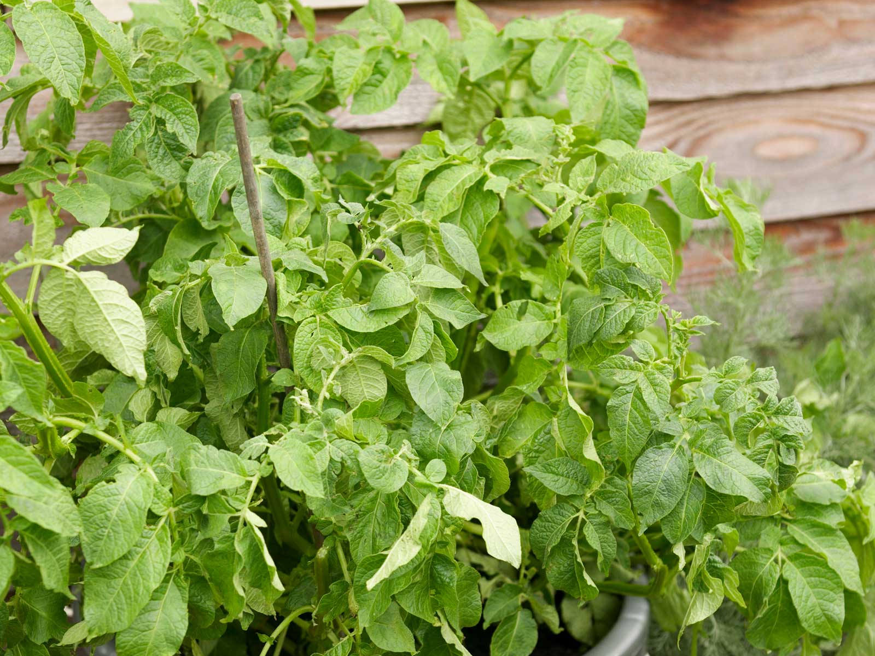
Q1. Tell me how far into the scene the wooden stake seen at (258,224) sits, measured from the camera. Answer in feet. Roughly is fine.
A1. 5 ft

Q2. What's the distance from my viewpoint to the surface at (806,523), in feet? Roughly is fine.
A2. 5 ft

Q3. What's the depth to the potato plant stem seen at (2,288), in feet? Roughly is fine.
A3. 4 ft

Q4. Distance between the surface at (553,440) and the wooden stake seen at (258,224) please
Answer in feet. Roughly is fine.
A4. 1 ft

Q5. Give me the direct distance from the potato plant stem seen at (2,288) to the surface at (756,404). Answer in feet. Roughly is fine.
A5. 2 ft

Q6. Give me the depth of the surface at (756,404). Answer in feet. Roughly is fine.
A6. 5 ft

Q7. Does the gap between the lens and the surface at (775,558) exceed 2.9 ft?
A7. yes

Q8. Along the viewing direction, how far away is the surface at (553,440), in feet? Roughly is fine.
A8. 5 ft

